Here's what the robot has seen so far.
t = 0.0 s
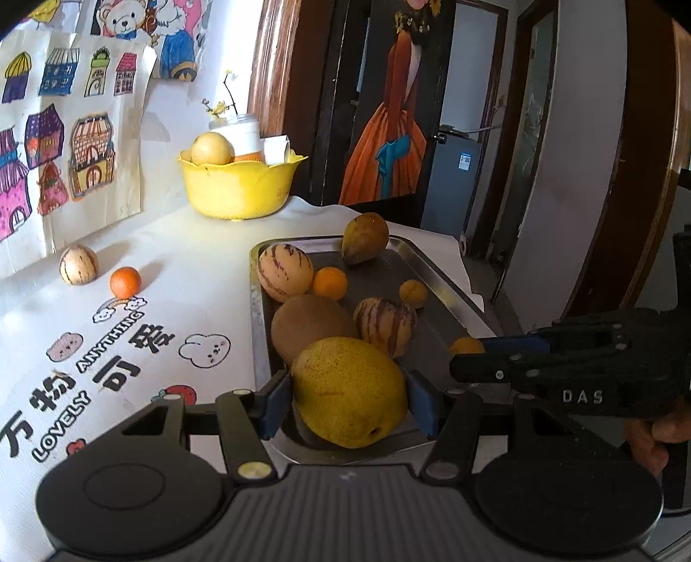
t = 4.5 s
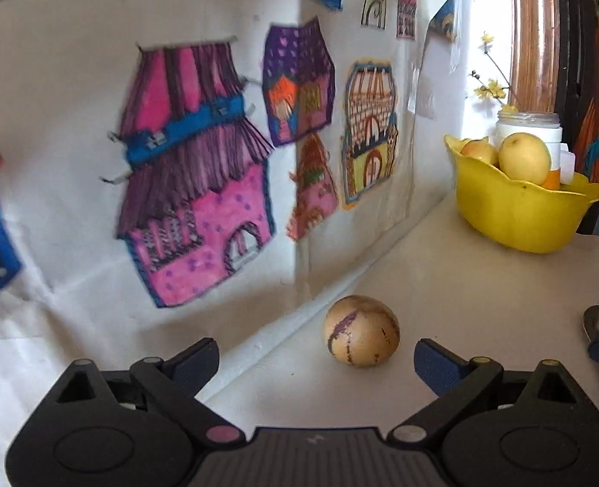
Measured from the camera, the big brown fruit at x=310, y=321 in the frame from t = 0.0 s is 20.8 centimeters away.
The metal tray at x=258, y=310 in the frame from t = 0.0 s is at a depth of 26.3 centimeters.
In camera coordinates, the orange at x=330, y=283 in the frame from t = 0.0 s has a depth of 29.2 centimeters.
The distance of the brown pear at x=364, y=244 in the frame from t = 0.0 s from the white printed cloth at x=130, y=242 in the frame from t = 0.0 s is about 32.0 centimeters.
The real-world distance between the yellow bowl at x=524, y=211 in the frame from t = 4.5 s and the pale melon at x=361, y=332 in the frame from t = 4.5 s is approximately 22.7 centimeters.
